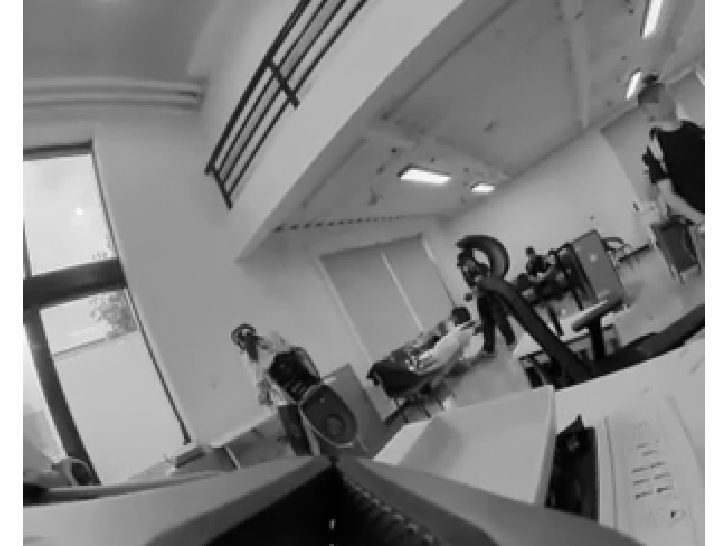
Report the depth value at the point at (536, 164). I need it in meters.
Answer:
It's 5.22 m away.
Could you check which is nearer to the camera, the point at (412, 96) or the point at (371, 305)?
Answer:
It looks like the point at (412, 96) is nearer.
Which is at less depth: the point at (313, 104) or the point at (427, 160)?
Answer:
I'd say the point at (313, 104).
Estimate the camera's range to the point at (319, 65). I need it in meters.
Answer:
Approximately 2.35 m.
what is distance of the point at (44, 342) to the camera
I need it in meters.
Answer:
It's about 1.85 m away.
